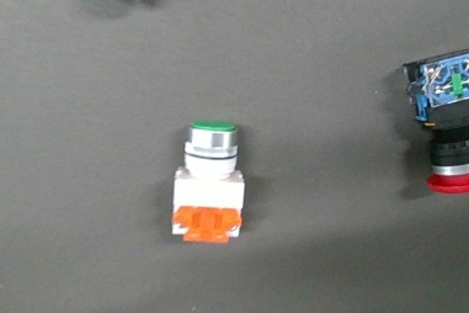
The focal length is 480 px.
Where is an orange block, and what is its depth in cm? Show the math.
Pixel: (207, 223)
Edges: (178, 223), (237, 226)
Size in the image = √((237 - 178)² + (226 - 223)²) = 59 px
Physical size ≈ 3.2 cm
Distance from the camera = focal length · physical size / size in the image = 480 · 3.2 / 59 = 26.0 cm
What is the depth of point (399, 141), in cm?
28.5
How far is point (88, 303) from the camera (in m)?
0.293
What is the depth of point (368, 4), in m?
0.265
